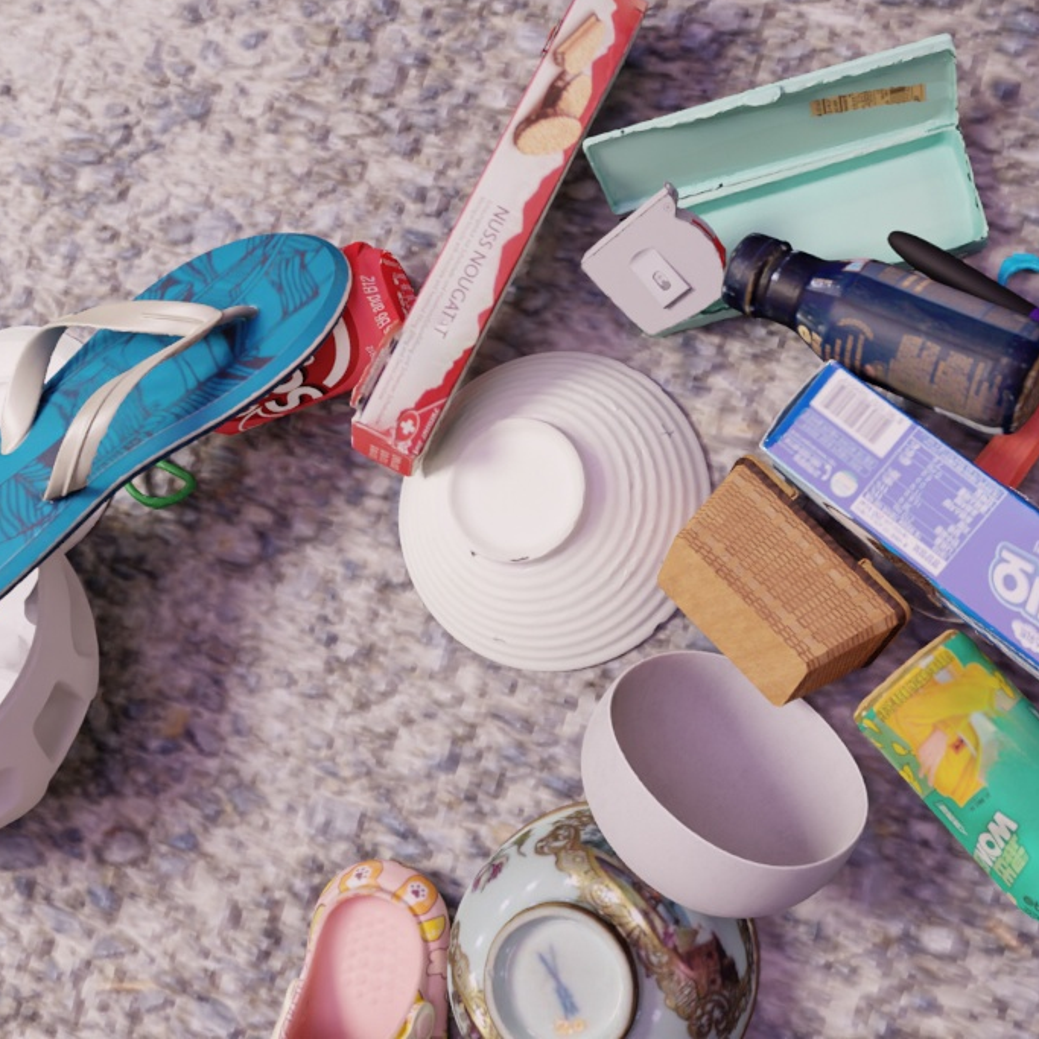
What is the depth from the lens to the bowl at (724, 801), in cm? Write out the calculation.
Edges: (582, 787), (866, 787)
True span across the view ≈ 13.4 cm
Apparent span = 866 - 582 = 284 px
Focal length ≈ 1400 px
Depth = focal length · true span / apparent span = 1400 · 13.4 / 284 = 66.1 cm
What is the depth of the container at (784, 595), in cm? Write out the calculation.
Edges: (704, 502), (867, 665)
True span across the view ≈ 11.2 cm
Apparent span = √((867 - 704)² + (665 - 502)²) = 231 px
Depth = focal length · true span / apparent span = 1400 · 11.2 / 231 = 67.9 cm
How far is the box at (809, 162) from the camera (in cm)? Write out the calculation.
Edges: (602, 193), (957, 93)
True span across the view ≈ 18.8 cm
Apparent span = √((957 - 602)² + (193 - 93)²) = 369 px
Depth = focal length · true span / apparent span = 1400 · 18.8 / 369 = 71.3 cm
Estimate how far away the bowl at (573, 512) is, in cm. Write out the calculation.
Edges: (553, 351), (553, 672)
True span across the view ≈ 16.8 cm
Apparent span = 672 - 351 = 321 px
Depth = focal length · true span / apparent span = 1400 · 16.8 / 321 = 73.3 cm
